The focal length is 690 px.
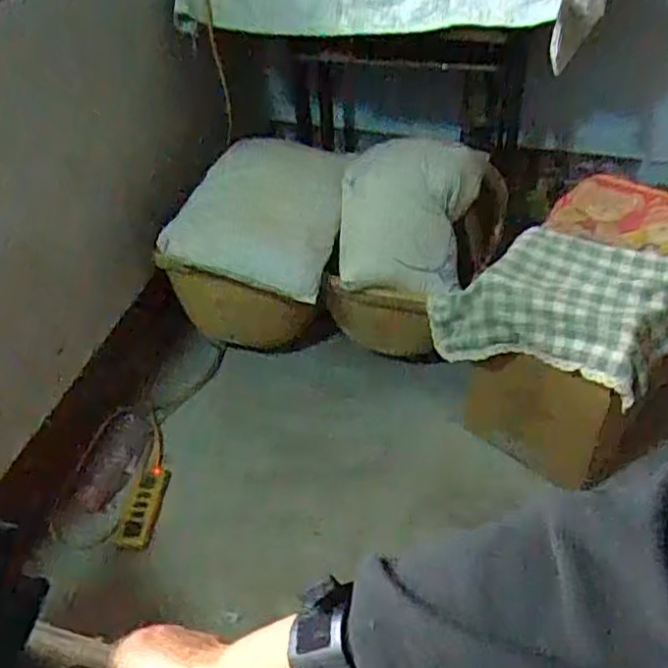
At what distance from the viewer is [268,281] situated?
4.419 feet

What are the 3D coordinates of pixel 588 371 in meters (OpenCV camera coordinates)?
(0.417, 0.062, 1.132)

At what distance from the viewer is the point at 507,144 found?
197.9 centimetres

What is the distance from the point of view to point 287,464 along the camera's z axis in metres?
1.536

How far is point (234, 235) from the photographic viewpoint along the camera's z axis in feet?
4.390

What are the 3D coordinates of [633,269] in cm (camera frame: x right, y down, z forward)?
(53.1, -11.4, 122.9)

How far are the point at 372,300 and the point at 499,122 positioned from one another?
81.4 cm

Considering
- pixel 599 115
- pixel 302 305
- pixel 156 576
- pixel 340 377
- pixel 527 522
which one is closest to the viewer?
pixel 527 522

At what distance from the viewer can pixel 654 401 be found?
158.4 centimetres

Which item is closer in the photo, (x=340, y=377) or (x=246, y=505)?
(x=246, y=505)

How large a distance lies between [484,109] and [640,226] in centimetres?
62.6

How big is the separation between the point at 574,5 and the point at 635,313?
0.566m

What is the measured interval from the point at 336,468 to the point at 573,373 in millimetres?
598

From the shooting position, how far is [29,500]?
1251 millimetres

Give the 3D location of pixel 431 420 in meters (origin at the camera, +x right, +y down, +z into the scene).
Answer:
(0.222, 0.197, 1.572)

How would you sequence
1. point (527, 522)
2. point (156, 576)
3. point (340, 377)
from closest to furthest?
1. point (527, 522)
2. point (156, 576)
3. point (340, 377)

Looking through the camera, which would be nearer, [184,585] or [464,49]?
[184,585]

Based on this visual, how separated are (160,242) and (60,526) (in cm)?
56.5

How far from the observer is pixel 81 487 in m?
1.329

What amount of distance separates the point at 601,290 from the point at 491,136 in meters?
0.879

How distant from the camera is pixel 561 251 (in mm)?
1280

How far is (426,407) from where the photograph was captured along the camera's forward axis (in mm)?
1577

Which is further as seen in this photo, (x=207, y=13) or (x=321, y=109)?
(x=321, y=109)
